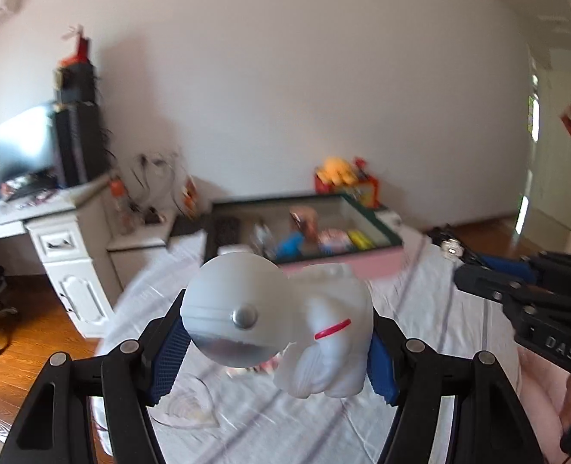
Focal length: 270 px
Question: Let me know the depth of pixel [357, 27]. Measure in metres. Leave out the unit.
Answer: 1.200

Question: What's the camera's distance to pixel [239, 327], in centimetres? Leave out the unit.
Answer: 7.8

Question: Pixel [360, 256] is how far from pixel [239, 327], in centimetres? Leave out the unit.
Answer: 29.1

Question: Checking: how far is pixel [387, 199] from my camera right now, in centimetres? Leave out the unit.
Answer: 172.6

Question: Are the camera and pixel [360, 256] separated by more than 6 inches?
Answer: yes

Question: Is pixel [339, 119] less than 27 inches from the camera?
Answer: no

